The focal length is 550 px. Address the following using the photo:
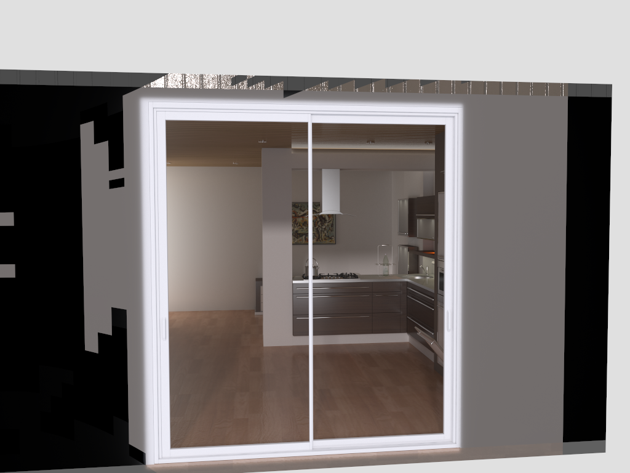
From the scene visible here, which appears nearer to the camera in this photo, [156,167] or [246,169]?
[156,167]

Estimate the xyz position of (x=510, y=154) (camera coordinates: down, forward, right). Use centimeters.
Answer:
(-62, 416, 149)

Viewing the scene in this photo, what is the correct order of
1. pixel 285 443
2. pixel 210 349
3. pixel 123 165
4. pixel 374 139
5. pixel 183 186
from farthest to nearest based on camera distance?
pixel 183 186 > pixel 210 349 > pixel 374 139 > pixel 285 443 > pixel 123 165

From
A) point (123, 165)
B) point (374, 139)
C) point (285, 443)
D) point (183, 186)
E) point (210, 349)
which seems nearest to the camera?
point (123, 165)

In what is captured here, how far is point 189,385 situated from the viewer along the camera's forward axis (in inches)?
228

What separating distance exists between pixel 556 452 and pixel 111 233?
12.4 ft

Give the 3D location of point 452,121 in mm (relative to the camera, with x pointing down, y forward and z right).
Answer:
(-879, 4156, 1047)

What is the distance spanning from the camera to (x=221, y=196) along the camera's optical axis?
10.2 metres

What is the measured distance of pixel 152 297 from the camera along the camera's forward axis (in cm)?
391

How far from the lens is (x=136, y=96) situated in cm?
383

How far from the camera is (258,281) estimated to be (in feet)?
32.2

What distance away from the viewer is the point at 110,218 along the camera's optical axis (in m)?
3.85

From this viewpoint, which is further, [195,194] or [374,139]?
[195,194]

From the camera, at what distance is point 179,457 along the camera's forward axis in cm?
399

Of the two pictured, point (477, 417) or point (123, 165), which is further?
point (477, 417)

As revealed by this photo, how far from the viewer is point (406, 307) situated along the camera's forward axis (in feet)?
25.0

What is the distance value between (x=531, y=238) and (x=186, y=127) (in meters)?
3.51

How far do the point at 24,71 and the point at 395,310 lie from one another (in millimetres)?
5384

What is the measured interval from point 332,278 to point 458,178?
3640mm

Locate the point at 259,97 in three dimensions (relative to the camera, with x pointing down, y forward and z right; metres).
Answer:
(-1.00, 3.93, -0.40)

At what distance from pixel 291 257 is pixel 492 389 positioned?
377cm

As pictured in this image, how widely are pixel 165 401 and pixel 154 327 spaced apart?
558 millimetres

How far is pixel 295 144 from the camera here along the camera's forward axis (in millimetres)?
7006
